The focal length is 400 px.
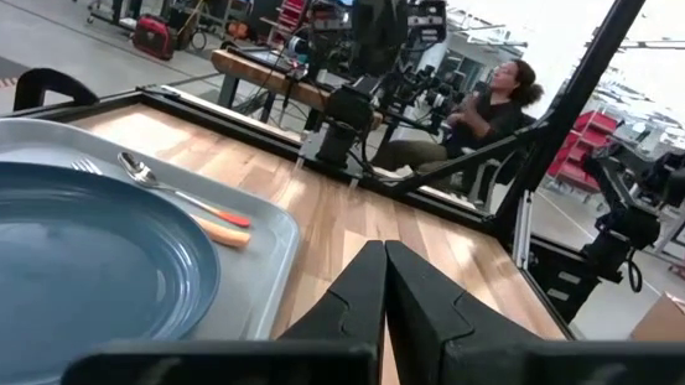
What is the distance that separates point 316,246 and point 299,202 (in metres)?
0.121

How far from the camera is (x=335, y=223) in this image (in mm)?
586

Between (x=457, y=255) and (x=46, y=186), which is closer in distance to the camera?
(x=46, y=186)

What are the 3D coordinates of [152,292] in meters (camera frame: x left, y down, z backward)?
(0.153, 0.081, -0.327)

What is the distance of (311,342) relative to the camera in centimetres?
3.6

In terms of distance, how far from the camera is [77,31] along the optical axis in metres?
4.465

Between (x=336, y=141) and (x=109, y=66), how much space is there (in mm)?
3904

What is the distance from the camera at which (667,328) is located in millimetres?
2464

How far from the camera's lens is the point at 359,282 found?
7.8 cm

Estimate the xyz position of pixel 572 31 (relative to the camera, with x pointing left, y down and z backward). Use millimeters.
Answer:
(-2699, -1885, -4581)

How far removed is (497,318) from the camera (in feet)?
0.213

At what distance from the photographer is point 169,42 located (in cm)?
483.5

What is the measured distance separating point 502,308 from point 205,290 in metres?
0.399

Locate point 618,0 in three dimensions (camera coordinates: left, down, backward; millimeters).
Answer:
(-458, -318, -645)

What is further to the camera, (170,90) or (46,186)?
(170,90)

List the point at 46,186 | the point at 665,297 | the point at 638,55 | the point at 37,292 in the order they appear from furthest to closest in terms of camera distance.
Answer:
the point at 638,55 → the point at 665,297 → the point at 46,186 → the point at 37,292

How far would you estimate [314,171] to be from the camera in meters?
0.755

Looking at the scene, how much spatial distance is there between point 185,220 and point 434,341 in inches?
14.38

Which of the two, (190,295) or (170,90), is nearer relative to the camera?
(190,295)

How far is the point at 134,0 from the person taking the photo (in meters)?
5.116

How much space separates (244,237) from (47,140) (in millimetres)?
269

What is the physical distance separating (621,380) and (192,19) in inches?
232.37

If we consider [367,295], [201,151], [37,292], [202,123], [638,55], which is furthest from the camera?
[638,55]
